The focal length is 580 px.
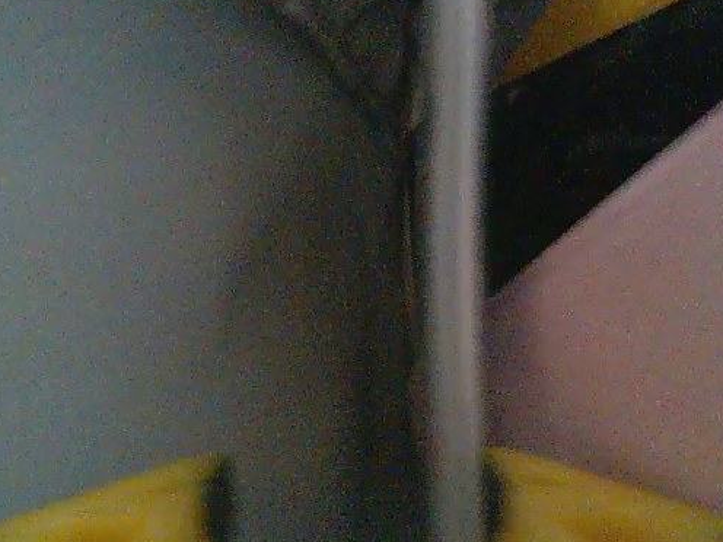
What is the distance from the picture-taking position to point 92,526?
0.068m

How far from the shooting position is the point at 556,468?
0.264ft

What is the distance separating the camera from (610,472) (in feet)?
0.272

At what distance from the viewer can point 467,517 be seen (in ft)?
0.276

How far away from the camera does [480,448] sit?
86 millimetres

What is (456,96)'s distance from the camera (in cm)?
9.0

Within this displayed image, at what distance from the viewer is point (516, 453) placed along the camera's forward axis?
86 mm

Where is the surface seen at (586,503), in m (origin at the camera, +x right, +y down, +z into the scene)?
(0.028, 0.029, 0.071)

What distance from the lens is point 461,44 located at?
91 mm

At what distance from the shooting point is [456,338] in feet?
0.283
